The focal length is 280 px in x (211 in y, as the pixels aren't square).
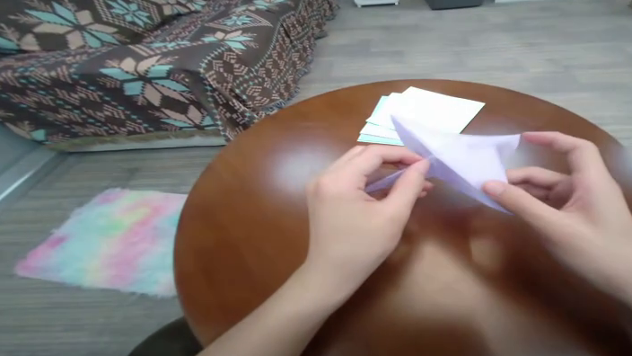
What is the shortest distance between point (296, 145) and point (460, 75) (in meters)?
1.71

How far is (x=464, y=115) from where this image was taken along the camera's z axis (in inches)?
16.03

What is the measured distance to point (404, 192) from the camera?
190mm

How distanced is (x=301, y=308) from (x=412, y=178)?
13.0 centimetres

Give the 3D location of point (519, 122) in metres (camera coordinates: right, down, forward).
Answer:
(0.310, -0.113, 0.372)

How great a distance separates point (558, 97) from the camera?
4.776ft

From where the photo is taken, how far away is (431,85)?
0.49 m

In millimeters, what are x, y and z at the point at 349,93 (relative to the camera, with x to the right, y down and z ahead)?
(60, -215, 527)

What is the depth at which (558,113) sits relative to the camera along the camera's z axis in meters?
0.36

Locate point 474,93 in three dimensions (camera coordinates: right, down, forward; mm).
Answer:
(279, -204, 446)

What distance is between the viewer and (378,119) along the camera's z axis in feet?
1.48

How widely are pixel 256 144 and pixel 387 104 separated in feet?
0.77

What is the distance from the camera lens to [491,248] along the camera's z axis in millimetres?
319

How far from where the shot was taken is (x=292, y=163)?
1.414 feet

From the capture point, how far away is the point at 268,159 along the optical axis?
0.45m
